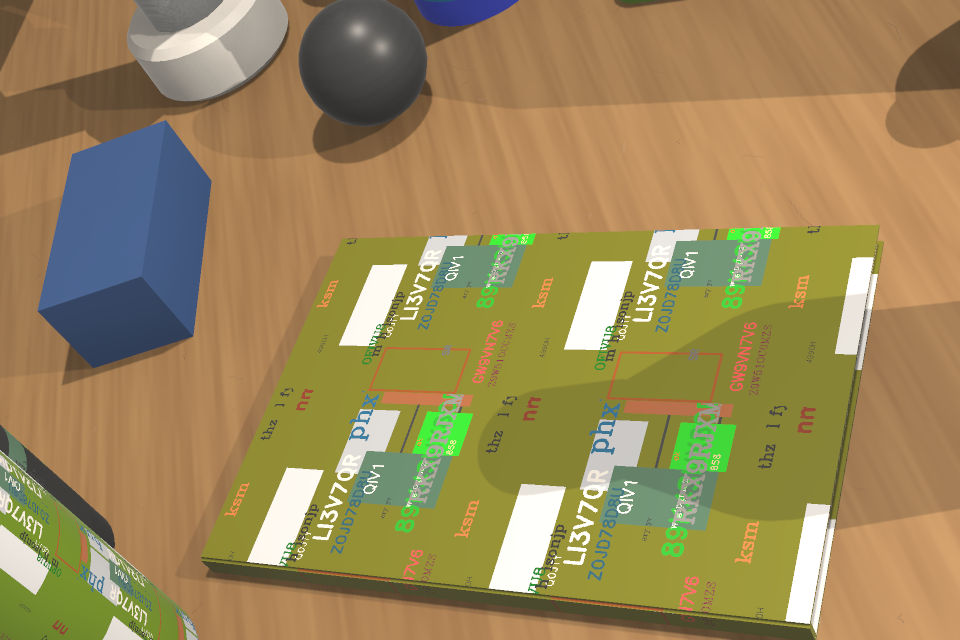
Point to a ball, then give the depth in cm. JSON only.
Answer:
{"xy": [362, 61], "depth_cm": 57.9}

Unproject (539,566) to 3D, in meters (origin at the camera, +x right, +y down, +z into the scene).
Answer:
(0.019, 0.078, 0.432)

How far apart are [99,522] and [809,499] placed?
26.6cm

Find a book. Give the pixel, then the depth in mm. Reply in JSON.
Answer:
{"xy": [568, 424], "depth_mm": 463}

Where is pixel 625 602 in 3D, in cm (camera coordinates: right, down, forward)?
(4.4, 8.5, 41.3)

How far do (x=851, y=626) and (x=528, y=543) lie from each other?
10.3 cm

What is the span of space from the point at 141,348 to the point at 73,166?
0.10 m

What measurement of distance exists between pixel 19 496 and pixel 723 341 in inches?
8.98

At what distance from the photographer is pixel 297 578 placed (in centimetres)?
47.5

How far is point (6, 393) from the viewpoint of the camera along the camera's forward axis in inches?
23.78

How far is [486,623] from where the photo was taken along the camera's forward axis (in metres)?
0.44

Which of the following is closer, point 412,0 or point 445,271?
point 445,271

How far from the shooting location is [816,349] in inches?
17.47

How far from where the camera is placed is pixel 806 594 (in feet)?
1.29

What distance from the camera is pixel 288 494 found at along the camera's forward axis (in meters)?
0.49

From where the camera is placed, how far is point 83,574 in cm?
41.7

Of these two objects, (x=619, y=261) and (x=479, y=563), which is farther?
(x=619, y=261)

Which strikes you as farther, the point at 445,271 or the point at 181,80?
the point at 181,80

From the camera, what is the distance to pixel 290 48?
2.261 feet
